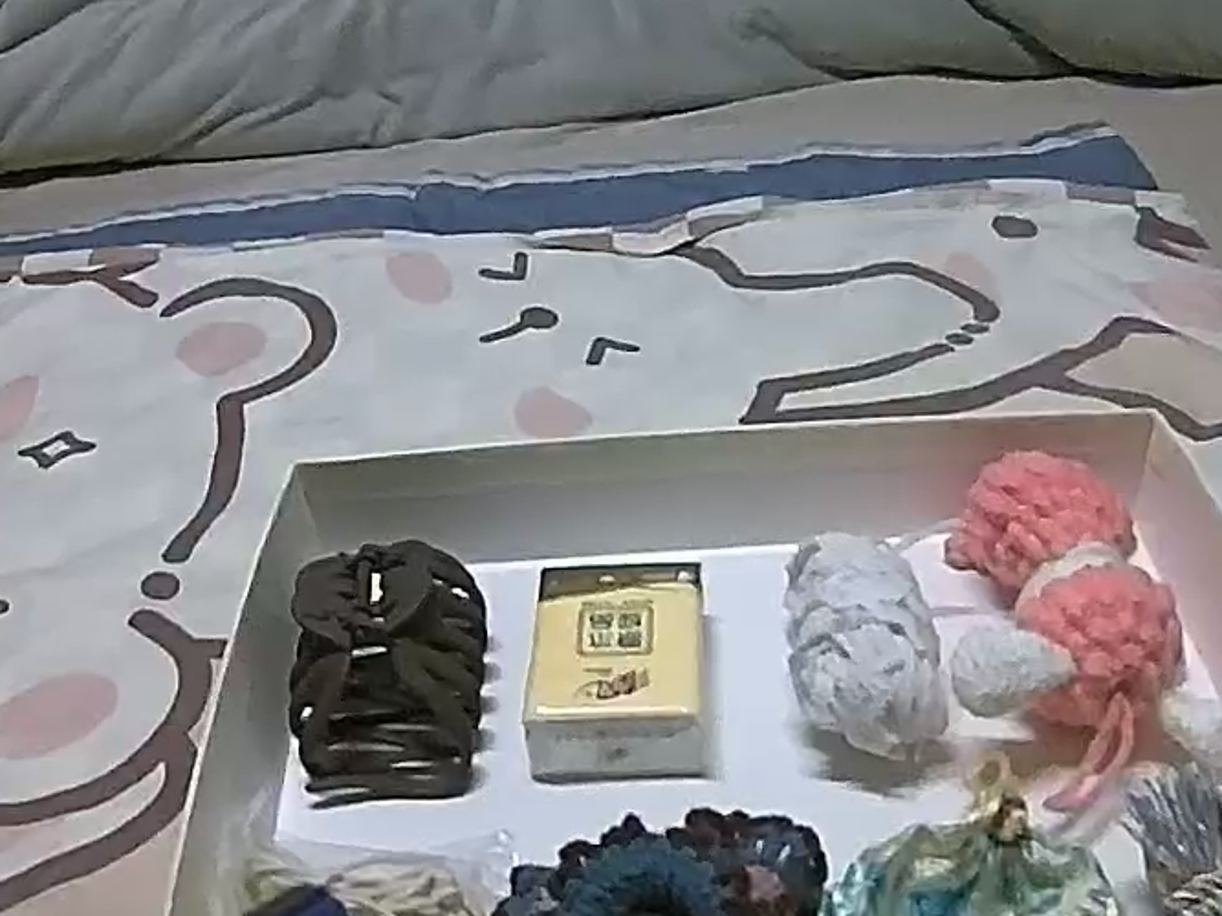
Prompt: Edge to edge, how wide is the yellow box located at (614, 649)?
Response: Close to 5.3 centimeters.

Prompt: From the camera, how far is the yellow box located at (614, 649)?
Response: The depth is 41.5 centimeters.

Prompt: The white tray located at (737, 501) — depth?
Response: That's 48.7 centimeters.

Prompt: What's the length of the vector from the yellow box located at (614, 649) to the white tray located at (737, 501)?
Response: My estimate is 9.3 centimeters.

